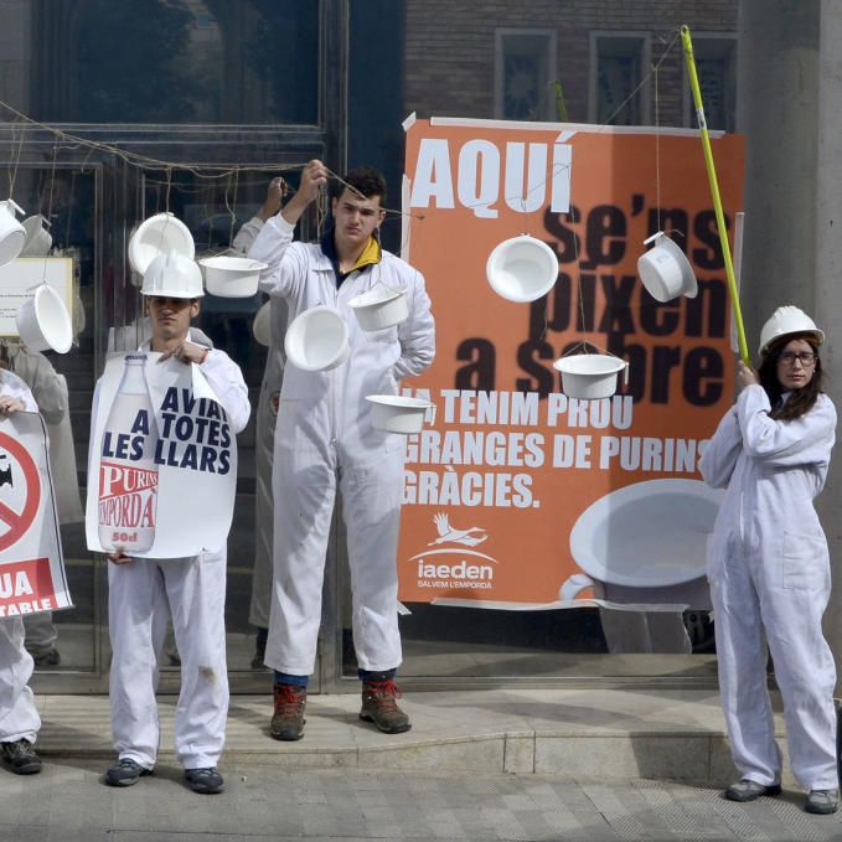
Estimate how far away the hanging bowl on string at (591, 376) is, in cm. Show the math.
Endpoints: (554, 367), (627, 367)
Physical span ≈ 28.5 cm
Span in pixels = 627 - 554 = 73 px
Focal length ≈ 1720 px
Distance from the camera = focal length × physical span / span in pixels = 1720 × 28.5 / 73 = 671.5 cm
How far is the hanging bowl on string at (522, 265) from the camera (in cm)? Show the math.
Endpoints: (485, 269), (559, 269)
Physical span ≈ 29.7 cm
Span in pixels = 559 - 485 = 74 px
Distance from the camera = focal length × physical span / span in pixels = 1720 × 29.7 / 74 = 690.3 cm
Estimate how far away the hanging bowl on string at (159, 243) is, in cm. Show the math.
Endpoints: (128, 257), (192, 235)
Physical span ≈ 27.1 cm
Span in pixels = √((192 - 128)² + (257 - 235)²) = 68 px
Distance from the camera = focal length × physical span / span in pixels = 1720 × 27.1 / 68 = 685.5 cm
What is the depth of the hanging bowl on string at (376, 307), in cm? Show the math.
Endpoints: (349, 305), (409, 305)
Physical span ≈ 22.5 cm
Span in pixels = 409 - 349 = 60 px
Distance from the camera = focal length × physical span / span in pixels = 1720 × 22.5 / 60 = 645.0 cm
